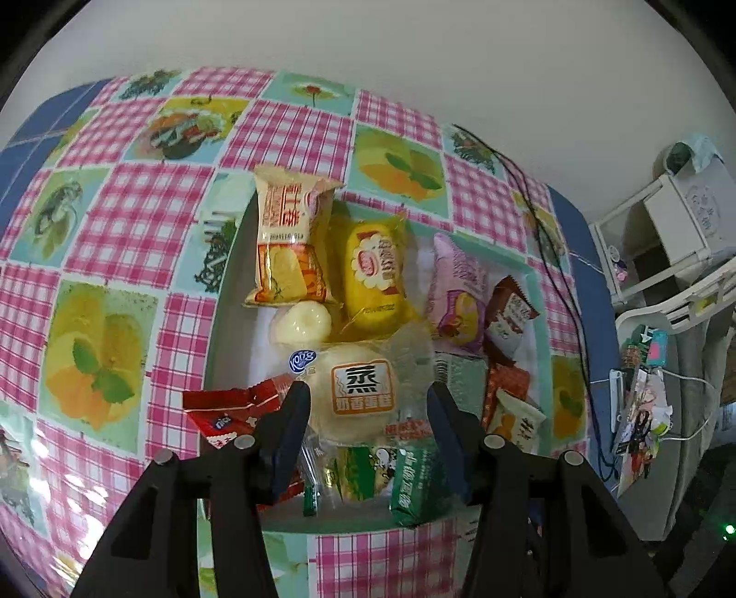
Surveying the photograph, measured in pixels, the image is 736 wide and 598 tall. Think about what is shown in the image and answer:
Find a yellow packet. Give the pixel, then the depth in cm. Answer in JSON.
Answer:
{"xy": [375, 276], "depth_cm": 17.2}

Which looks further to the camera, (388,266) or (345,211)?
(345,211)

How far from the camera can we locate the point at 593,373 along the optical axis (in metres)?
0.32

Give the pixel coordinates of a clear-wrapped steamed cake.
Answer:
[361, 398]

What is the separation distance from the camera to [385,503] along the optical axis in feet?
0.57

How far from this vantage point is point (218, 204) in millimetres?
200

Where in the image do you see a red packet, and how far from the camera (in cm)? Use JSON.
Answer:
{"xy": [230, 412], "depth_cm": 12.6}

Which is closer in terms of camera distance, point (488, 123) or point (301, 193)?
point (301, 193)

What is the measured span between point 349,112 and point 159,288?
0.29m

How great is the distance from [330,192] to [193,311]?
0.415 feet

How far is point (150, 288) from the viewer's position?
0.16 metres

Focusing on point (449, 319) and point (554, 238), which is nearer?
point (449, 319)

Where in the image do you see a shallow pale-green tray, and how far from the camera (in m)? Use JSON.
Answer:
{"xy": [232, 295], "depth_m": 0.169}

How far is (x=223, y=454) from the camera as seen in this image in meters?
0.07

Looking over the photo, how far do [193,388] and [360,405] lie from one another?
0.12 metres

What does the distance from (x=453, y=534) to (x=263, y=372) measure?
0.21m

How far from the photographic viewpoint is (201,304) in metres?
0.18

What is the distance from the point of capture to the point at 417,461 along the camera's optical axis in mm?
152

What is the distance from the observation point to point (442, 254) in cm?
22.9

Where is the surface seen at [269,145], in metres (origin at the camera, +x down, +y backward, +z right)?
(-0.168, -0.229, -0.095)

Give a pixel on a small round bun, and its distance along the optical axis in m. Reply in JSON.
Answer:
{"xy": [301, 322], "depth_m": 0.160}

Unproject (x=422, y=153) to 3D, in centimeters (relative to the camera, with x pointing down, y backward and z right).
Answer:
(-19.9, -30.0, 6.8)

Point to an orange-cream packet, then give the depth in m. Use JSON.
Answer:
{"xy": [290, 244], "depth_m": 0.166}
